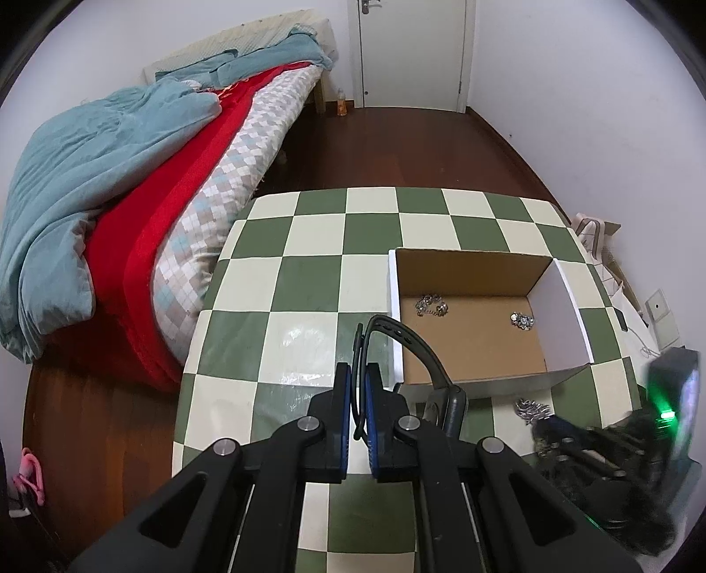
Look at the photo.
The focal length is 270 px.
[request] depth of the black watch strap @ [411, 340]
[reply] The camera is 12.6 cm from the black watch strap @ [411, 340].
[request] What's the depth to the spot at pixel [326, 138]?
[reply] It's about 143.9 cm away.
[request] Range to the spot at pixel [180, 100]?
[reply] The depth is 46.2 cm.
